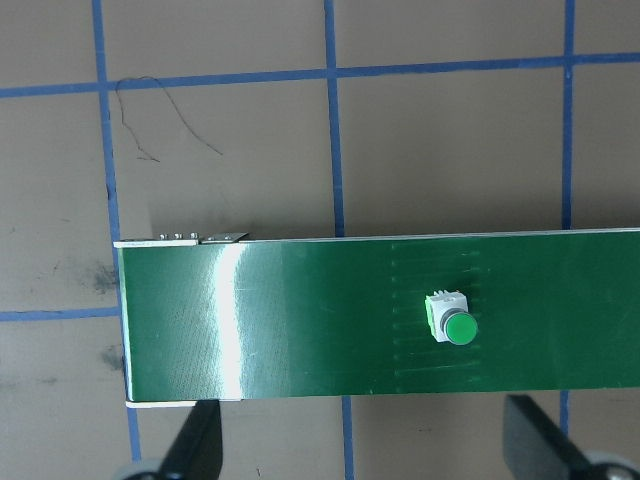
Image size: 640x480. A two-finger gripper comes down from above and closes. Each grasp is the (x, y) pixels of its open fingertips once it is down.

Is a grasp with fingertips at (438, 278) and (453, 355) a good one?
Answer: Yes

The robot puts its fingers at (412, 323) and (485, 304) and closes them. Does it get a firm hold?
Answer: Yes

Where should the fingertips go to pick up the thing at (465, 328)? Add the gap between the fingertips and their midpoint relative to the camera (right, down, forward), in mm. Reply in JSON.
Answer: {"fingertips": [[419, 321], [478, 309]], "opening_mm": 53, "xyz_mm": [109, 70, 410]}

